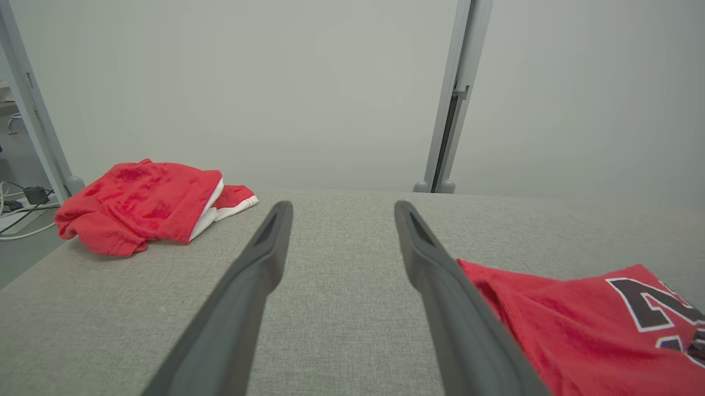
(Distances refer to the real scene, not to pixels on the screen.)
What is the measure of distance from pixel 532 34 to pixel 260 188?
698mm

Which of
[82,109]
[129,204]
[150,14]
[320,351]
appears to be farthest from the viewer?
[82,109]

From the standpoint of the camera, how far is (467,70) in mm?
630

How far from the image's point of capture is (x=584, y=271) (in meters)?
0.27

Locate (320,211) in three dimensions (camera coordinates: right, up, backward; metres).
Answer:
(-0.046, -0.004, -0.367)

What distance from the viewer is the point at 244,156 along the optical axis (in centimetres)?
70.9

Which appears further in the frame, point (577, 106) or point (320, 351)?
point (577, 106)

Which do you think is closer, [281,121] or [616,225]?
[616,225]

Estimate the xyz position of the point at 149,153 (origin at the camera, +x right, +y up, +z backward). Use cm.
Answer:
(-55.3, 14.8, -69.3)

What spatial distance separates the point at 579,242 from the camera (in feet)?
1.05

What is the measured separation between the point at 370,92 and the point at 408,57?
0.12 m

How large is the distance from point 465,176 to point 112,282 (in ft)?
2.58

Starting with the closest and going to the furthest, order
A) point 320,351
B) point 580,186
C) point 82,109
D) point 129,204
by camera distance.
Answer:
point 320,351 < point 129,204 < point 82,109 < point 580,186

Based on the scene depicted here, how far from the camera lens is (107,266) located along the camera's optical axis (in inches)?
10.25

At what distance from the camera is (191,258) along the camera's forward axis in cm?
27.1

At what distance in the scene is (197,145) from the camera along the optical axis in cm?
68.9

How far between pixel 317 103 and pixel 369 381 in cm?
61.5

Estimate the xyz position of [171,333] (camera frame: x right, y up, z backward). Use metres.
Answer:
(-0.142, -0.098, -0.197)

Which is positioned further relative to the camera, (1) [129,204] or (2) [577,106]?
(2) [577,106]

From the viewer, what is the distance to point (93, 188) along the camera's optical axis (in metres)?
0.33

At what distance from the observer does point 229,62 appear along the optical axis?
0.60 metres

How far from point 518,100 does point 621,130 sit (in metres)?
0.33

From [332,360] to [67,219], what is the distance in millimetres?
339
